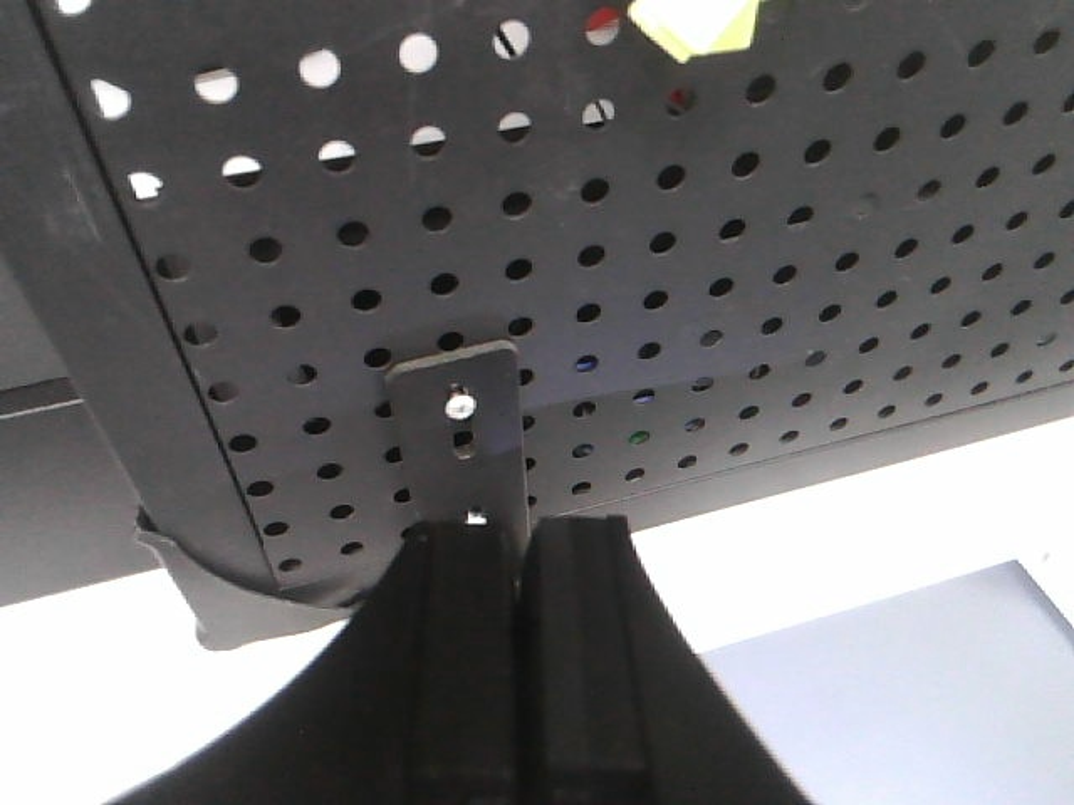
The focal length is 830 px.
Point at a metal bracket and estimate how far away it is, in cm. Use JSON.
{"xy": [457, 406], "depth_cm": 18.7}
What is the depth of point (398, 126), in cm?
14.5
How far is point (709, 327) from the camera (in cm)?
19.8
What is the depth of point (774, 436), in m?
0.24
